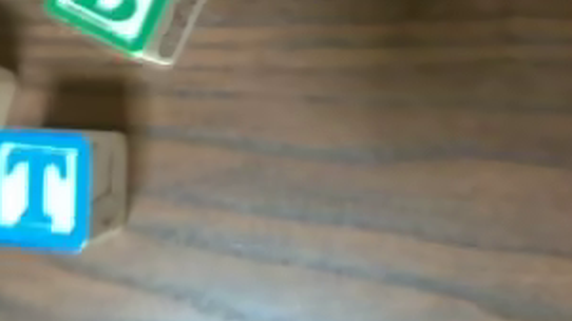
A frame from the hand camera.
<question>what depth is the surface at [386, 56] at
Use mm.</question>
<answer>179mm.</answer>
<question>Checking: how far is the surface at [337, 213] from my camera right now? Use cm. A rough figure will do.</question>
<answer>18cm.</answer>
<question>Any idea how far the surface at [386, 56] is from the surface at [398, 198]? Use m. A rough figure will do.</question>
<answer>0.04m.</answer>
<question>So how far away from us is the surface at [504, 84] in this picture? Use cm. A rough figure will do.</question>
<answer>18cm.</answer>
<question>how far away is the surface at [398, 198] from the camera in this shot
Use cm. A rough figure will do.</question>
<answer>18cm.</answer>
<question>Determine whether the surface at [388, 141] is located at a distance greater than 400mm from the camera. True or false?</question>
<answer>False.</answer>
